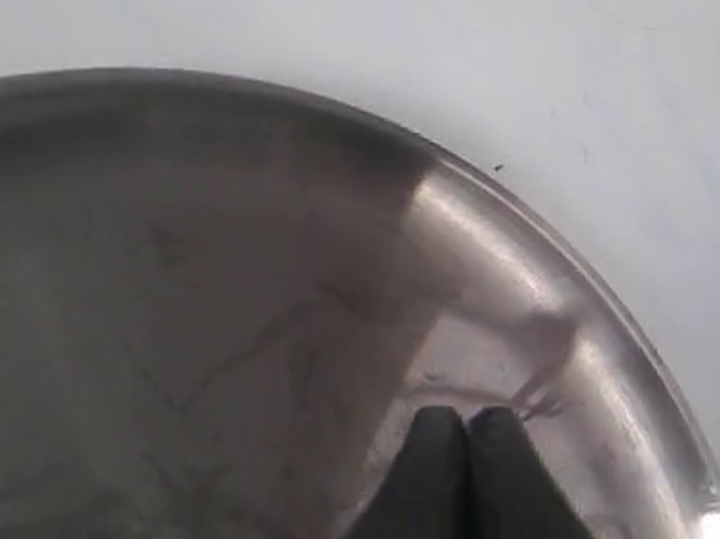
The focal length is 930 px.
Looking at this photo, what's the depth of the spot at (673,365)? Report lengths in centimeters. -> 27.6
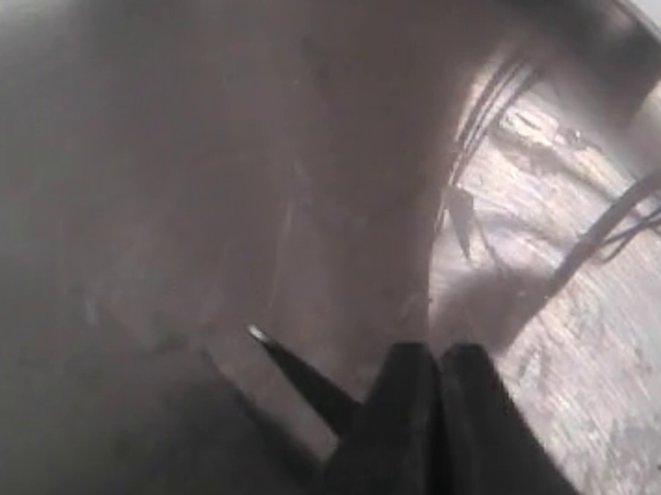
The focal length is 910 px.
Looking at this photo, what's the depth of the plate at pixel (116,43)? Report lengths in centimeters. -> 14.1
